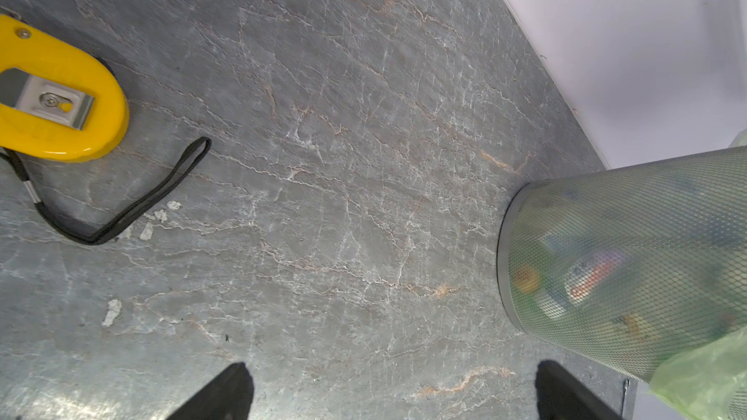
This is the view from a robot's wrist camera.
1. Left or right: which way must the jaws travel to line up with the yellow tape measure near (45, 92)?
left
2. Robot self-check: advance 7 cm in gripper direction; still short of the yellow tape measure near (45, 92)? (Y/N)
Y
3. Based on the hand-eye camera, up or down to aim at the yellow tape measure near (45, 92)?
up
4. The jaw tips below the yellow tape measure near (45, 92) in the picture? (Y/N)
Y
